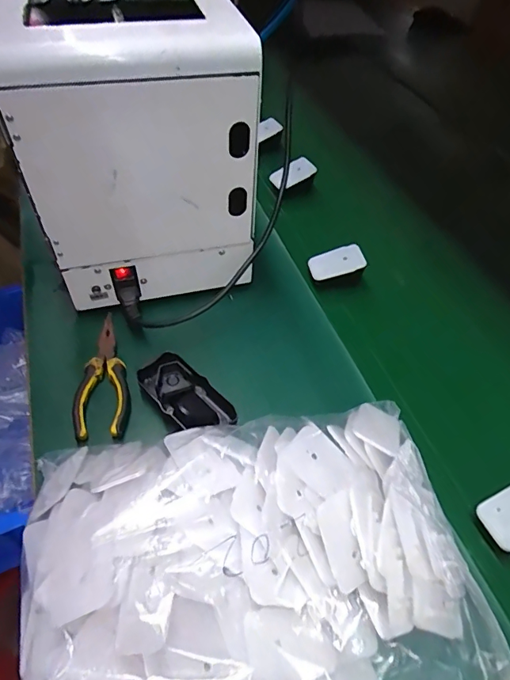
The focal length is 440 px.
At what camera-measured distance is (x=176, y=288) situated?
20.80 inches

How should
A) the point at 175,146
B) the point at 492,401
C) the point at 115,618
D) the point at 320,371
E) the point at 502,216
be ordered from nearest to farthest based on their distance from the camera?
the point at 115,618 < the point at 175,146 < the point at 320,371 < the point at 492,401 < the point at 502,216

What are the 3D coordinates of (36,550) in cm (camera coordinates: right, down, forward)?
(-15.9, 15.3, 31.7)

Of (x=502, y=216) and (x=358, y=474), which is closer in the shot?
(x=358, y=474)

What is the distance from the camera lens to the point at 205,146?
40.5cm

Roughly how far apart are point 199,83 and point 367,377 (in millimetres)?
442

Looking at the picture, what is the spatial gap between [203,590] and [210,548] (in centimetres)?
2.5

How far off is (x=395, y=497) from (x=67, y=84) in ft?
1.34

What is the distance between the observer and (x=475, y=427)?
65.3 centimetres

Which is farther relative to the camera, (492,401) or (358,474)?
(492,401)

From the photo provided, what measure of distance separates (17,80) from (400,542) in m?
0.45

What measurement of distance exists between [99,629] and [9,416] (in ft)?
1.35

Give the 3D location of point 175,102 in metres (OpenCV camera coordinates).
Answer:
(-0.065, -0.195, 0.364)

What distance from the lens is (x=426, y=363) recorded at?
2.187 ft

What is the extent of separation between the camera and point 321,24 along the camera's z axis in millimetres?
1202

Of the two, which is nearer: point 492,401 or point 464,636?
point 464,636

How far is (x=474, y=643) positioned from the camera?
33.5 cm

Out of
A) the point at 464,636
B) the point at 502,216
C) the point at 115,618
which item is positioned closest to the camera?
the point at 115,618

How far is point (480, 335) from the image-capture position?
2.187 feet

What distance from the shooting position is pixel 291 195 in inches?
26.53

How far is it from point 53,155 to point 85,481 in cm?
27.6

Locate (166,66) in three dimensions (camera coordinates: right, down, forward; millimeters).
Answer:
(-68, -210, 341)

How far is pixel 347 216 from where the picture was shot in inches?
28.45
